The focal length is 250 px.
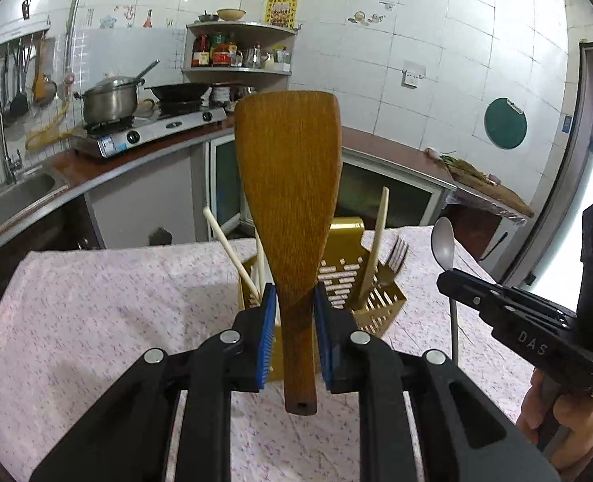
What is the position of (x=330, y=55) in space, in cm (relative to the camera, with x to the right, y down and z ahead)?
(23.2, -124.3, 132.1)

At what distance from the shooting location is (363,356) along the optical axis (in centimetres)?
7.4

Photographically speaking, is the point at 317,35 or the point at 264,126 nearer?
the point at 264,126

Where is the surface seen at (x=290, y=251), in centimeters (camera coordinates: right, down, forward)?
(-0.3, 0.5, 11.8)

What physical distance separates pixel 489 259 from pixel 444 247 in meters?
1.878

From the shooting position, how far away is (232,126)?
1.137 meters

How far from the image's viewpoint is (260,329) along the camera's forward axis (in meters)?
0.093

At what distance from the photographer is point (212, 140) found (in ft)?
3.426

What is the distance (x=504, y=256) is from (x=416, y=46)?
1.625 m

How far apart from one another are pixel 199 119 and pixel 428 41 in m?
1.449

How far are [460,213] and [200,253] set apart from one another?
4.342ft

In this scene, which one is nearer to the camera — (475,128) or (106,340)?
(106,340)

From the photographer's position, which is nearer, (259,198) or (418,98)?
(259,198)

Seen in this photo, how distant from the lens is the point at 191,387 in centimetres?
5.8

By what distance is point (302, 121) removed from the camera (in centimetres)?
10.0

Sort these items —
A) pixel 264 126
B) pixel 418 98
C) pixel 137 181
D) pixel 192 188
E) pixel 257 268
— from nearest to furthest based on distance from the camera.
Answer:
pixel 264 126 → pixel 257 268 → pixel 137 181 → pixel 192 188 → pixel 418 98

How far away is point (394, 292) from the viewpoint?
234 mm

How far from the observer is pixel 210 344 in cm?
7.8

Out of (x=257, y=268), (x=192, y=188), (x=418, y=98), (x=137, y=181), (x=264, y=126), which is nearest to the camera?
(x=264, y=126)

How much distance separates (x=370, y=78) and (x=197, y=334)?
5.496 ft

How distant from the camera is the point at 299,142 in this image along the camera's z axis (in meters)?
0.103

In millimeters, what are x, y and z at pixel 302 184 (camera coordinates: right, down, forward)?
(3, -25, 108)

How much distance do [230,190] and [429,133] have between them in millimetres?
1318
